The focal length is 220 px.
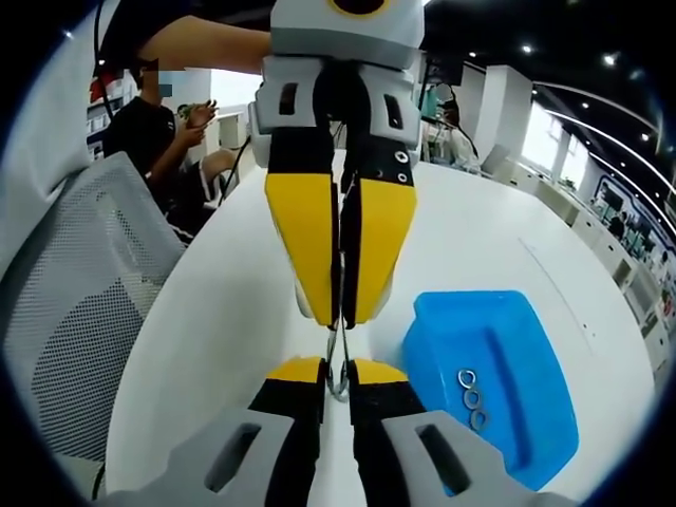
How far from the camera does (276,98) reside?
7.3 centimetres

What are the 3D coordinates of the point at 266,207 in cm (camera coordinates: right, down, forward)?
(-11.3, -7.9, 32.6)

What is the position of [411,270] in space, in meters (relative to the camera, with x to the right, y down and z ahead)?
(0.081, 0.014, 0.246)

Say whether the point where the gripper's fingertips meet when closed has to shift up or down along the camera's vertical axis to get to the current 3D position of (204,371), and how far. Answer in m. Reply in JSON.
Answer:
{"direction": "down", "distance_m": 0.024}

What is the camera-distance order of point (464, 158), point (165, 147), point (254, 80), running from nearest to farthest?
point (165, 147)
point (464, 158)
point (254, 80)

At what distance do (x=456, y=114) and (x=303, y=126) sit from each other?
7.425 ft

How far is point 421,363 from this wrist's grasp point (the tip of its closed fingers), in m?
0.052

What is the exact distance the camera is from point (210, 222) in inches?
11.20

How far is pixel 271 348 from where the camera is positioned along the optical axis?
15.9cm

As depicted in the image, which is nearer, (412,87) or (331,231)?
(331,231)

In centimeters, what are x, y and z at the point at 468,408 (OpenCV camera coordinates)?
(9.9, 11.5, 12.2)

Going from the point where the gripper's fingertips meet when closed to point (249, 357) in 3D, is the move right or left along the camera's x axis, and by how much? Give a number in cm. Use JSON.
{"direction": "left", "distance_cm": 7.3}

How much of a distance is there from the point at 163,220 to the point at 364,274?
268 mm

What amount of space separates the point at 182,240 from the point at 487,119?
458.9cm

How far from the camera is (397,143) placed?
0.078 meters

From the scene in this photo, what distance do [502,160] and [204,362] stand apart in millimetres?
2529

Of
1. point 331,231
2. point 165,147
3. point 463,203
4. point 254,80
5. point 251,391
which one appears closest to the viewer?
point 331,231

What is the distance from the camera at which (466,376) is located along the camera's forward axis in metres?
0.145

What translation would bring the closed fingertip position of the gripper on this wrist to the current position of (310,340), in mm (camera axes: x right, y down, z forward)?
(-28, 4, 44)

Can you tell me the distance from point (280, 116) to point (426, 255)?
9.67 inches

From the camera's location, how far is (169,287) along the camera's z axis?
18.5cm

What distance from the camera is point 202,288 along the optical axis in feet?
0.632

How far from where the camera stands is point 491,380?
0.140 m

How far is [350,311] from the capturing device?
0.069 meters

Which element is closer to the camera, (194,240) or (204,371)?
(204,371)

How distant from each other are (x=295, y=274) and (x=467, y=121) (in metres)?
4.798

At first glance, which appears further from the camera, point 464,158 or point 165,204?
point 464,158
